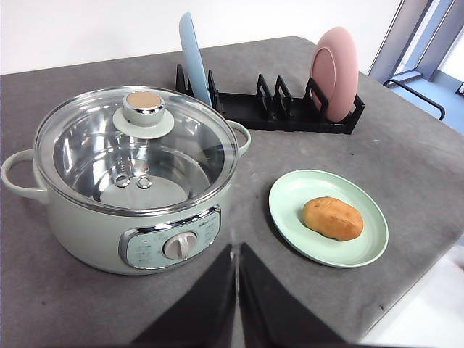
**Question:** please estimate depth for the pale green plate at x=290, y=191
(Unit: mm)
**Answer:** about 598 millimeters

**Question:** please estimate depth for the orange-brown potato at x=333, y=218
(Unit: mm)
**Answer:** about 509 millimeters

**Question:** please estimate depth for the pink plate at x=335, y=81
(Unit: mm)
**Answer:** about 669 millimeters

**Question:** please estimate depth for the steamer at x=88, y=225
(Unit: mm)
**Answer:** about 348 millimeters

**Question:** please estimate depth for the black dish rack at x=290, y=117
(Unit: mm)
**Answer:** about 747 millimeters

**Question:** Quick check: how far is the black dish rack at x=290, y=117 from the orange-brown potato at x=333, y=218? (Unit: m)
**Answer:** about 0.311 meters

